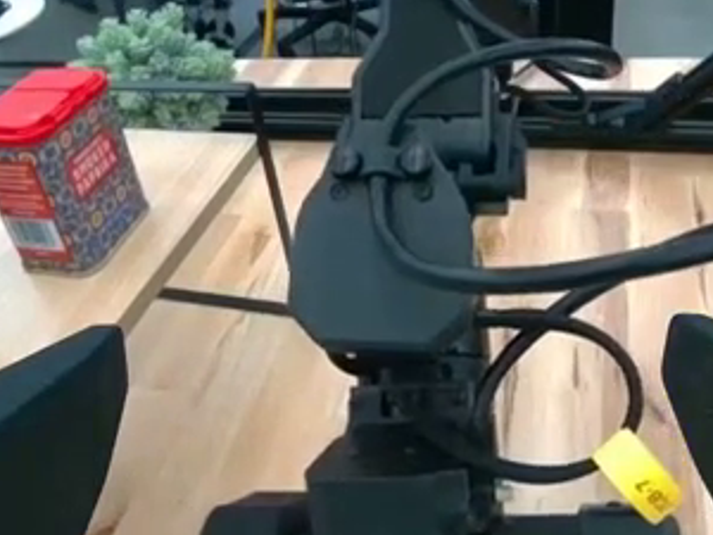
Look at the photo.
1. Pixel x=424, y=46 closer than 70 centimetres to the lens? Reply YES or NO.
YES
2. camera to pixel x=581, y=219 distance pls
Roughly is fine. Write numbers in words.
sixty centimetres
3. Let me know how far beyond pixel x=669, y=505 pixel x=324, y=32 sits along the viewing direction. Roughly is fine. Write numbers in words.
two hundred forty-eight centimetres
4. At what distance from the camera does pixel x=105, y=5 appear? Roughly is fine. Write numbers in words.
two hundred sixty-one centimetres
5. Give me the depth of pixel x=229, y=348. Roughly is fine. Write numbers in words.
fifty-four centimetres
6. Need depth of pixel x=51, y=117 from the camera. Roughly is fine. Write numbers in words.
thirty-three centimetres
7. I'm wondering how far pixel x=669, y=505 is from pixel x=424, y=46. Roughly is fine. Write numbers in words.
eighteen centimetres
